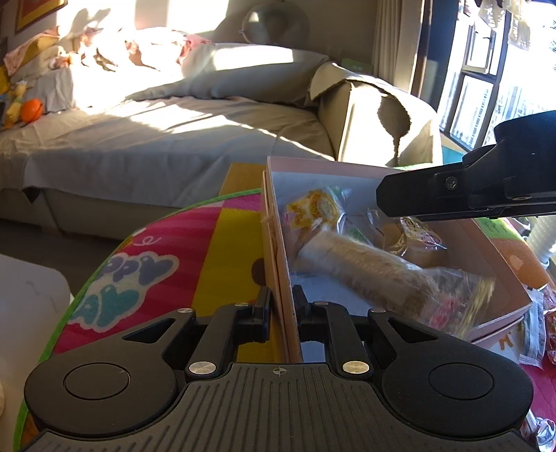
- Please tell me the depth of pixel <184, 213> as seen from the camera.
- ~27.5 cm.
- How much distance separates the camera from pixel <446, 139>?
- ~260.6 cm.
- Estimate the distance between the camera and pixel <269, 23>.
- ~97.6 cm.
- which one is more distant pixel <259, 246> or pixel <65, 270>
- Pixel <65, 270>.
- How far back from the lens is pixel <242, 121>?
- ~78.2 cm.
- Tell me how far into the scene pixel <311, 318> sits, measured from the camera.
- ~9.5 cm.
